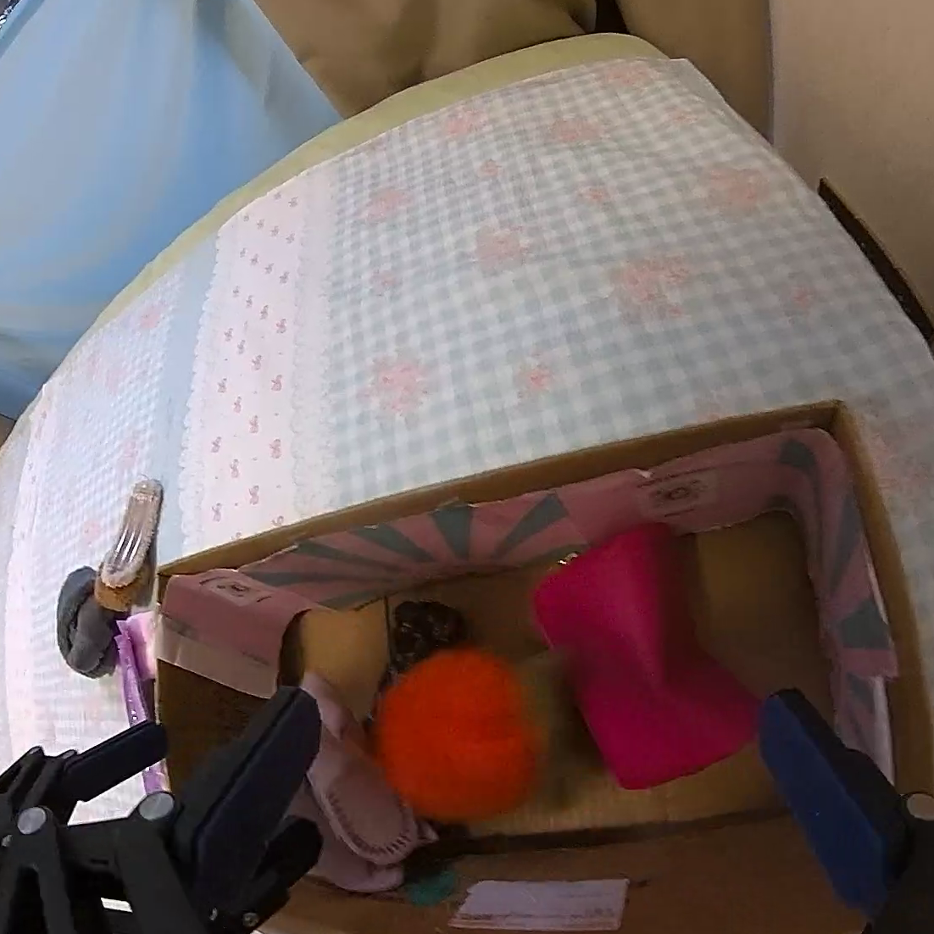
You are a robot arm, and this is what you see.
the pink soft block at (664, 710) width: 5.4 cm
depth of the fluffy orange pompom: 18.7 cm
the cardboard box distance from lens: 15.9 cm
